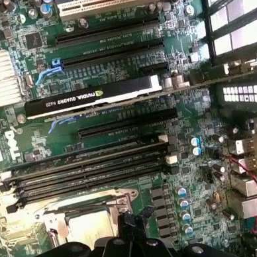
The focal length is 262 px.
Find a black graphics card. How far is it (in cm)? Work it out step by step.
Position in the image: (91, 98)
Opposite edges: (25, 110), (160, 83)
Apparent span = √((160 - 25)² + (110 - 83)²) = 138 px
Physical span ≈ 8.8 cm
Depth = focal length × physical span / apparent span = 262 × 8.8 / 138 = 16.7 cm
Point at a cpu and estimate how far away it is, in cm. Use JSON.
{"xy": [87, 231], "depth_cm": 24.5}
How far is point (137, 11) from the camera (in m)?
0.220
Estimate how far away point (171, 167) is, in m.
0.232
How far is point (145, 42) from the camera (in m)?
0.218
